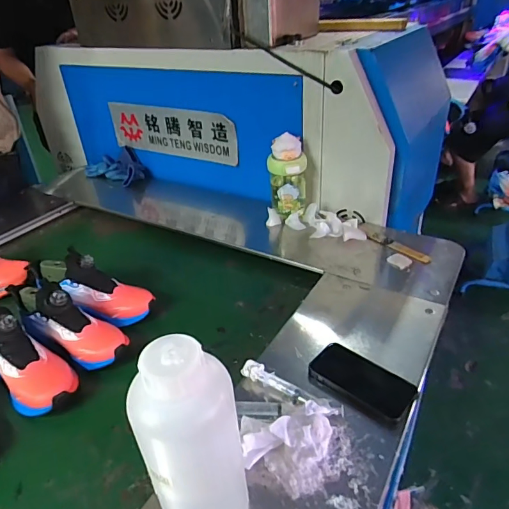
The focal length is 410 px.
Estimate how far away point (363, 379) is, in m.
0.60
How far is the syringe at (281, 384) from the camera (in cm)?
61.0
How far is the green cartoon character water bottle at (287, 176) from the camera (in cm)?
99.9
